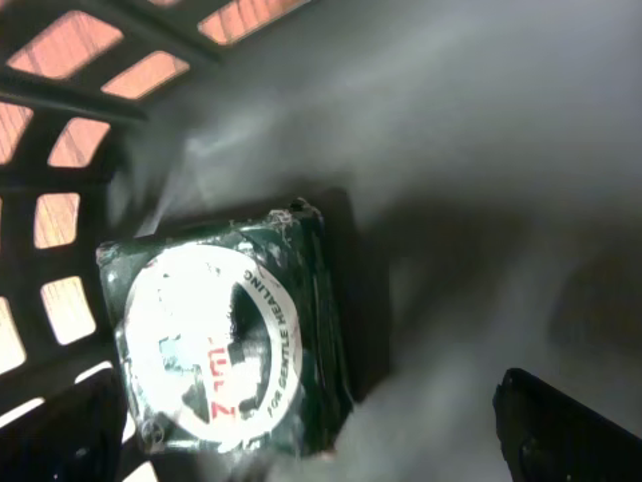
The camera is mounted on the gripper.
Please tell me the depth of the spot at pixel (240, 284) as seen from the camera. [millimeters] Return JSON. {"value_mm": 116}
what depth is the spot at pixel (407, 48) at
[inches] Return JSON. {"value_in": 4.6}
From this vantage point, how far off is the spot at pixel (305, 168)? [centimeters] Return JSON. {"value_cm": 13.0}
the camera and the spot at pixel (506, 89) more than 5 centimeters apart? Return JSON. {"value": true}
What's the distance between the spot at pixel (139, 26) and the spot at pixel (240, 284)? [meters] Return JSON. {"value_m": 0.065}
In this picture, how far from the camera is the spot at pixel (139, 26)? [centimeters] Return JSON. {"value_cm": 9.3}
